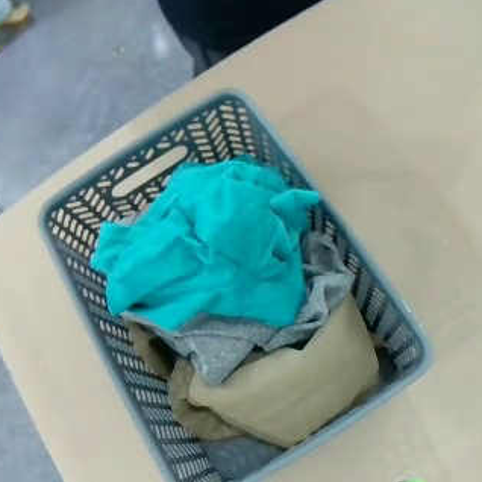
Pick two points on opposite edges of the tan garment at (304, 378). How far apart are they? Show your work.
Physical size ≈ 13.7 cm
Endpoints: (226, 419), (372, 344)
Apparent size = √((372 − 226)² + (419 − 344)²) = 164 px
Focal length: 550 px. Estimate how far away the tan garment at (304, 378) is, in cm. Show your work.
Distance = focal length × physical size / apparent size = 550 × 13.7 / 164 = 45.9 cm
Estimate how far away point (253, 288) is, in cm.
37.7
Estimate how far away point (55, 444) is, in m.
0.554
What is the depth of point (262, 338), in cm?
40.7
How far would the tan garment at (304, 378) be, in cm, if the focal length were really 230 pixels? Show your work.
Distance = focal length × physical size / apparent size = 230 × 13.7 / 164 = 19.2 cm
